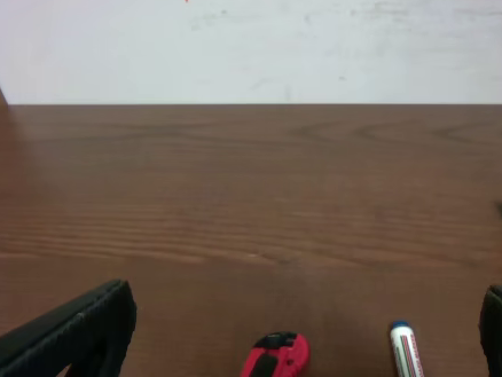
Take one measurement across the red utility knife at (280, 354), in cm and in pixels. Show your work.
Physical span ~ 3.9 cm
Edges: (249, 354), (308, 354)
Span in pixels = 308 - 249 = 59 px
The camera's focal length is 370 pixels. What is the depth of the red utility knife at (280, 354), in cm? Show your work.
Distance = focal length * physical span / span in pixels = 370 * 3.9 / 59 = 24.5 cm
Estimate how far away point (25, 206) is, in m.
0.399
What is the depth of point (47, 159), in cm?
48.0
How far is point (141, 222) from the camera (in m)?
0.373
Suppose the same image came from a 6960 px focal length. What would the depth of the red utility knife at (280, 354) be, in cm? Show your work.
Distance = focal length * physical span / span in pixels = 6960 * 3.9 / 59 = 460.1 cm
